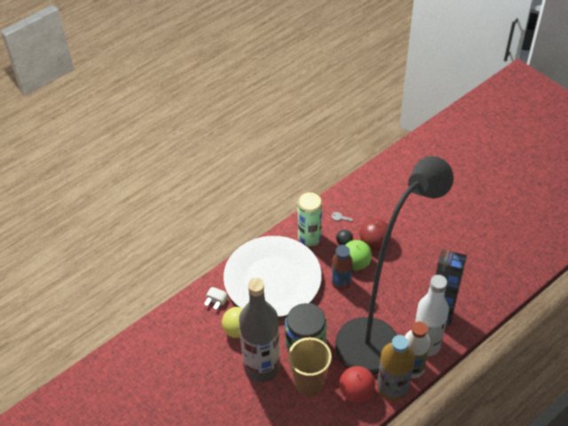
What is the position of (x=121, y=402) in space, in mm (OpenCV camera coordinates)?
(-329, 383, 1861)

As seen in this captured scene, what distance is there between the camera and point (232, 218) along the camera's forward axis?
3094 millimetres

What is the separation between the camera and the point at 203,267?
297.2 centimetres

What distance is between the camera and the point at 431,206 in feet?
7.093

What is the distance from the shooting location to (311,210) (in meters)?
1.992

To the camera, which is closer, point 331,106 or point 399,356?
point 399,356

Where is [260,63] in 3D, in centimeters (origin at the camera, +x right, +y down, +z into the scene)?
(-9.1, -57.9, 356.9)

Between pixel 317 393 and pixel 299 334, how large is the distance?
0.425 ft

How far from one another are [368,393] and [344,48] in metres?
2.062

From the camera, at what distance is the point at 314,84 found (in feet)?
11.450

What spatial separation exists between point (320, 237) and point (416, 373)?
39.7 centimetres

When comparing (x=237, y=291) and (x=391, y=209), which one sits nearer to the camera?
(x=237, y=291)

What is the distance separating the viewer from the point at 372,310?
1.814 m

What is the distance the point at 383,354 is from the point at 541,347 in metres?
1.161

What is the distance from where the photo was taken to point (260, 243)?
2.082m

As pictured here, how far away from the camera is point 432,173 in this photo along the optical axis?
1.724 metres

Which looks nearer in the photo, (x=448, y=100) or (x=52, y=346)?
(x=52, y=346)
